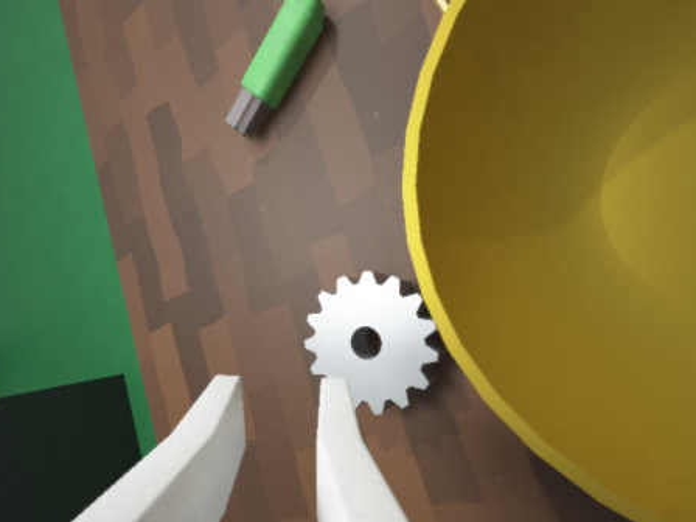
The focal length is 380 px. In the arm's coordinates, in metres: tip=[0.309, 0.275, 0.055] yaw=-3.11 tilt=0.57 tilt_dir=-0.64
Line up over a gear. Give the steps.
Gear: at (396, 333)
Where the gripper would land: (371, 370)
Offset right in the picture ~ 0.008 m
Offset up in the picture ~ 0.013 m
Picture right, in the arm's axes = (cos(yaw), sin(yaw)) = (cos(-3.11), sin(-3.11)) = (-1.000, -0.032)
Picture up, in the arm's axes = (-sin(yaw), cos(yaw)) = (0.032, -1.000)
Move = offset right * picture right + offset up * picture up = 0.008 * (-1.000, -0.032) + 0.013 * (0.032, -1.000) = (-0.008, -0.013) m
New position = tip + move = (0.309, 0.275) + (-0.008, -0.013) = (0.301, 0.262) m
Distance to move = sqrt((-0.008)**2 + (-0.013)**2) = 0.015 m
Already lined up (within 0.02 m)? 0.015 < 0.02, so yes
